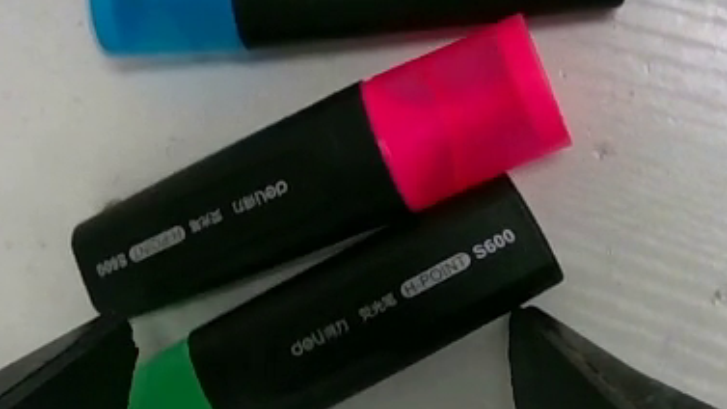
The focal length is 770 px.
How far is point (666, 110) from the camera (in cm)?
14.0
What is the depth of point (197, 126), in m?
0.17
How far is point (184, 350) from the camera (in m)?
0.15
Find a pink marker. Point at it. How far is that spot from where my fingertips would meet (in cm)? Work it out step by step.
Where the fingertips would meet: pixel (320, 328), depth ~ 14.9 cm
Pink marker: pixel (465, 112), depth ~ 13.6 cm
Forward = object depth - fingertip depth = 13.6 - 14.9 = -1.3 cm
Right of the fingertips ~ 2.6 cm
Down from the fingertips ~ -4.0 cm
Straight-line distance = sqrt(forward**2 + right**2 + down**2) = sqrt((-1.3)**2 + 2.6**2 + (-4.0)**2) = 4.9 cm
